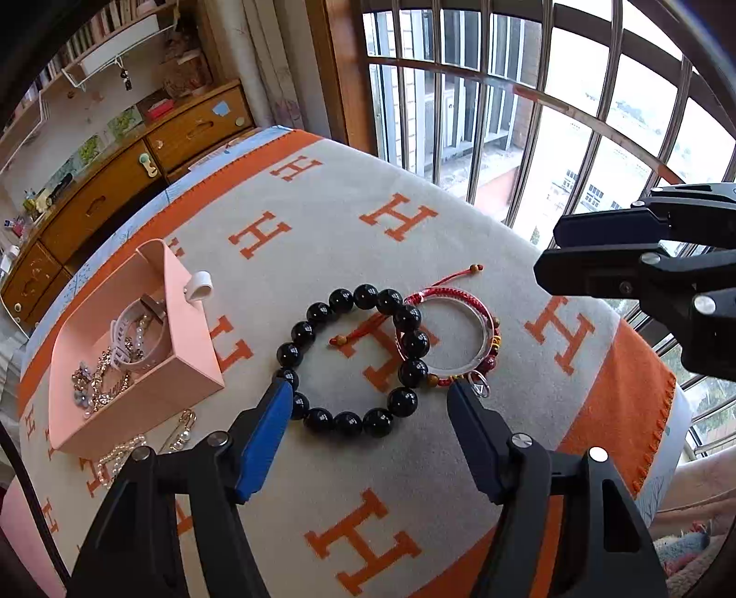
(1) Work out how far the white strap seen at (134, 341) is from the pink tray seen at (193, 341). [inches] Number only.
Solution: 4
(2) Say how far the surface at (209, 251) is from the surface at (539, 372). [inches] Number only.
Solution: 11
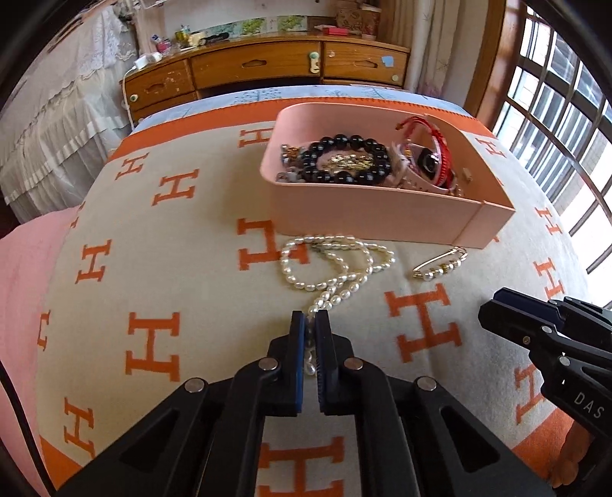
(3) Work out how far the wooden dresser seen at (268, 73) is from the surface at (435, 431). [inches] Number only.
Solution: 39
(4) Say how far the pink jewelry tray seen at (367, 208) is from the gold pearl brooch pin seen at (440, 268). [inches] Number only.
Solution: 3
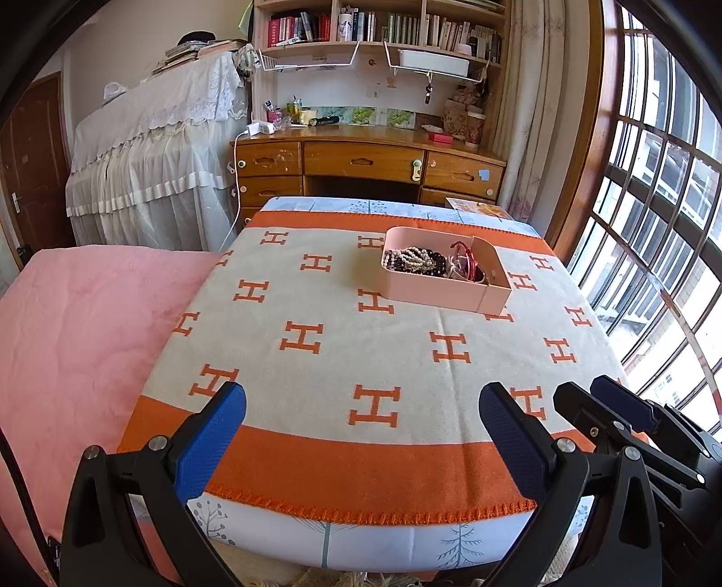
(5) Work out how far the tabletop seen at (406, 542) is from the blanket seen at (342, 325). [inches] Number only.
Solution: 10
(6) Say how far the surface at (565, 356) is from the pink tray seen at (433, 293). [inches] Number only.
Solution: 8
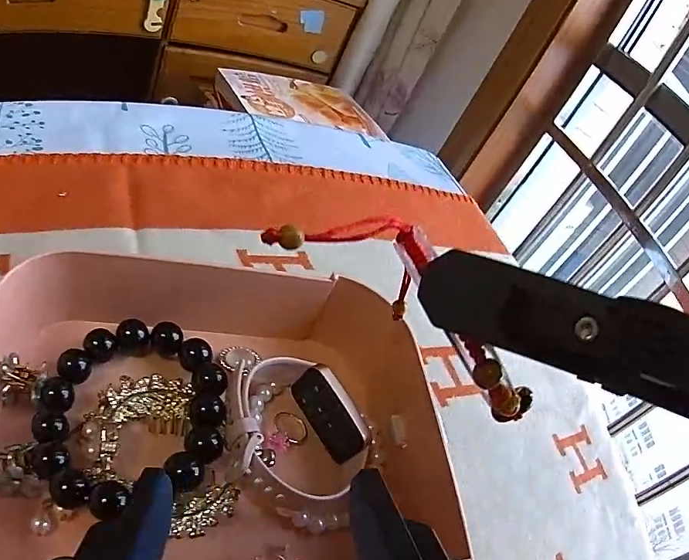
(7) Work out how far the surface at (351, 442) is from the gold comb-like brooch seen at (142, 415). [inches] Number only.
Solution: 4
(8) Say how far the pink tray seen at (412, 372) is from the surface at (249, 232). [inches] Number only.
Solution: 6
